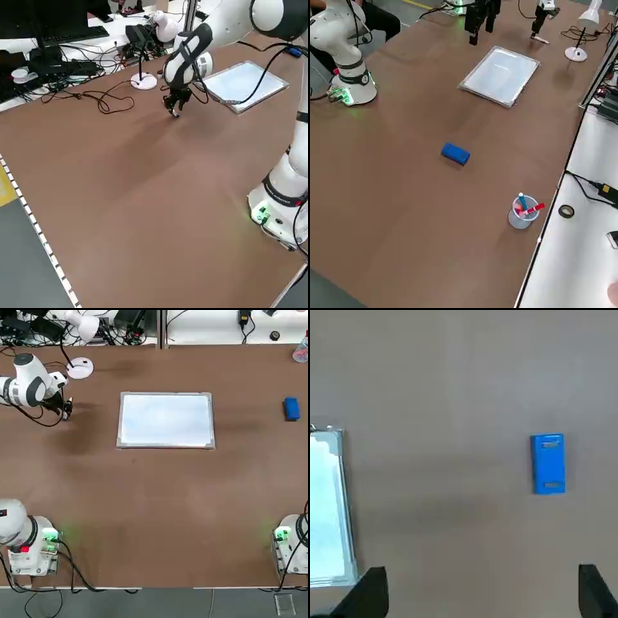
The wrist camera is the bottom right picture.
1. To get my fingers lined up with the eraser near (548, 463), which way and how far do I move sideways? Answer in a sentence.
The sideways correction needed to align the end effector with the eraser near (548, 463) is 8.6 cm right.
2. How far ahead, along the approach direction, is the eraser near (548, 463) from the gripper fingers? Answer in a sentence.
Moving straight along its axis, the tool tip reaches the level of the eraser near (548, 463) after 42.6 cm.
